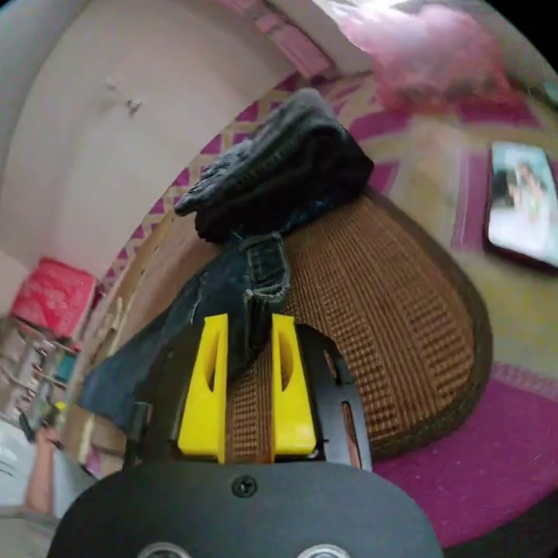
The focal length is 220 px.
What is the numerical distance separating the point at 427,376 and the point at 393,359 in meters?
0.042

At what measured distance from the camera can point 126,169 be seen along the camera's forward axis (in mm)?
1607

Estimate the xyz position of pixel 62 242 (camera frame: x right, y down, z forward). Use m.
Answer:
(-2.568, -0.581, 1.854)

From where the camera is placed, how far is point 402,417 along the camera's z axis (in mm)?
169

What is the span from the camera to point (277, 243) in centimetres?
39.9

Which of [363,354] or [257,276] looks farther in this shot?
[257,276]

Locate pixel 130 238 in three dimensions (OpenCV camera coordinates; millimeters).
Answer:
(-1590, -496, 2056)

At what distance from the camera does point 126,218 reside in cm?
190.8

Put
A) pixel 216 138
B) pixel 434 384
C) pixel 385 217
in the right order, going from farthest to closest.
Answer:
pixel 216 138 → pixel 385 217 → pixel 434 384

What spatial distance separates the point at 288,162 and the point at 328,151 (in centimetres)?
7.5

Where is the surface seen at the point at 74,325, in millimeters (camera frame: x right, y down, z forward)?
(-2460, 455, 1884)

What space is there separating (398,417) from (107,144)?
2.428m

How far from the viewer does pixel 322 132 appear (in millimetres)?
347

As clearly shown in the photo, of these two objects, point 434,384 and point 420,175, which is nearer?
point 434,384

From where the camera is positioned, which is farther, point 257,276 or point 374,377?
point 257,276

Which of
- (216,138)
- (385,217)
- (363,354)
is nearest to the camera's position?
(363,354)

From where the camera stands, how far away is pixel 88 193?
5.314ft

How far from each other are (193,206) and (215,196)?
85 mm

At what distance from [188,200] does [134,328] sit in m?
0.590

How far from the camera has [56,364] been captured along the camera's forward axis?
5.468 ft

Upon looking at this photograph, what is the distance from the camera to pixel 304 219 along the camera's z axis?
45.7 centimetres

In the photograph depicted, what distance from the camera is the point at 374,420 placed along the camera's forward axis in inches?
7.20

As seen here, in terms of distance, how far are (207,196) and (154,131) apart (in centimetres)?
167.1
